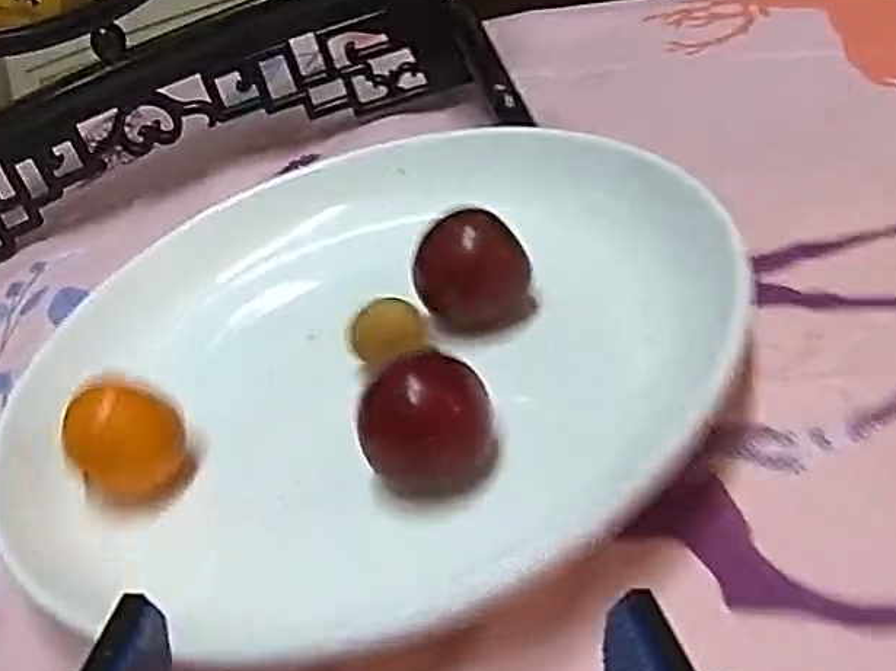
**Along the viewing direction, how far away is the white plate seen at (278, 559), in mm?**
254

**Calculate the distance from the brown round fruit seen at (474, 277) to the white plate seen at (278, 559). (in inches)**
4

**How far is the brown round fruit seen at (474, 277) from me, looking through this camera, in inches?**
11

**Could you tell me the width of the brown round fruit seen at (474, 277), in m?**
0.04

